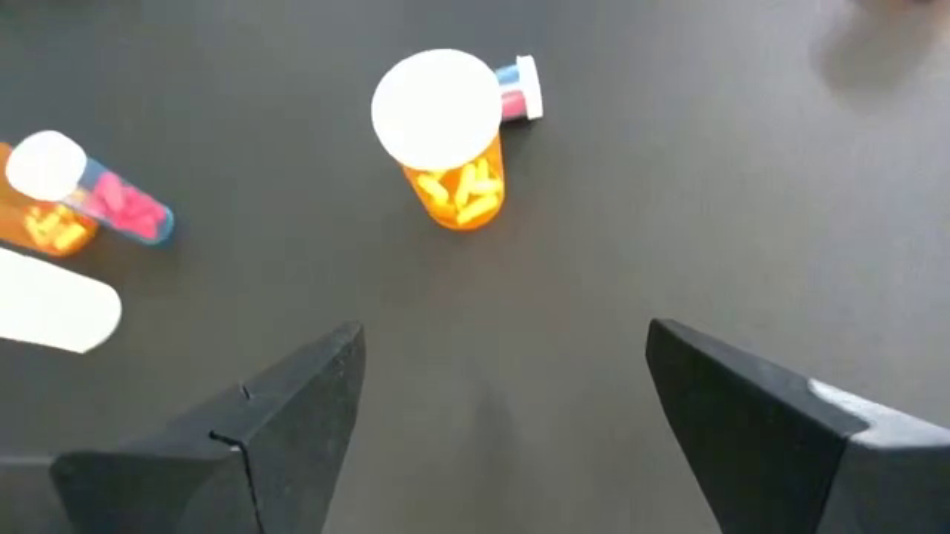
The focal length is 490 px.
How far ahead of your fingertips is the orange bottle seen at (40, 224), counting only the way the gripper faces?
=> 138 mm.
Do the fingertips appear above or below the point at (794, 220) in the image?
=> Below.
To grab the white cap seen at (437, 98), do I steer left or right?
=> Left.
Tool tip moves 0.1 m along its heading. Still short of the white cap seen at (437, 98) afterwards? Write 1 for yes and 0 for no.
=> 0
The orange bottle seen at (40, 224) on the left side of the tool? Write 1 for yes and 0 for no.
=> 1
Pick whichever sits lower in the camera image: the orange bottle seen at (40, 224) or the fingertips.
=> The fingertips.
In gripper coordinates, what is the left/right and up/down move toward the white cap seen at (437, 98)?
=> 23 mm left; 51 mm up.
